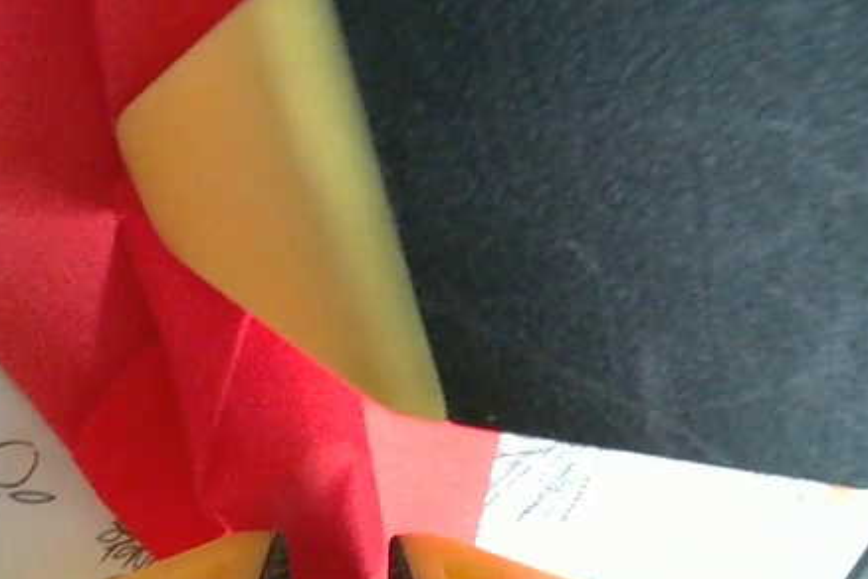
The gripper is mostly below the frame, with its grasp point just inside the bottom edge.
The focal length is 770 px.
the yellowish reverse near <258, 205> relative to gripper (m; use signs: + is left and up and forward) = 0.007, 0.051, -0.011
